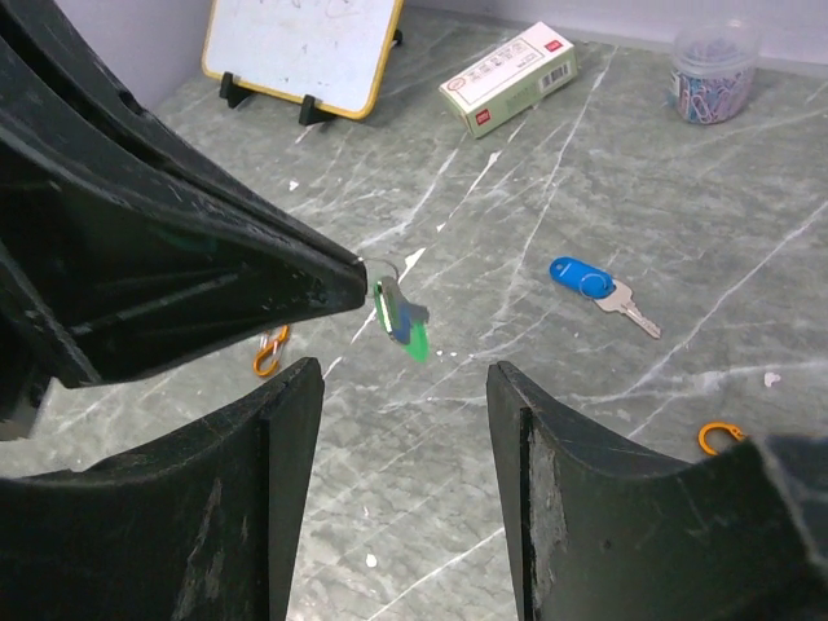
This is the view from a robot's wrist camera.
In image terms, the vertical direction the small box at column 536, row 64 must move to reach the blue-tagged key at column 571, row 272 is down.
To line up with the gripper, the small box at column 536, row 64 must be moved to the left in this image.
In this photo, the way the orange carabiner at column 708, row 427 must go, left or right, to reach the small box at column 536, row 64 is left.
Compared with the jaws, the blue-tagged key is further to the right in the image.
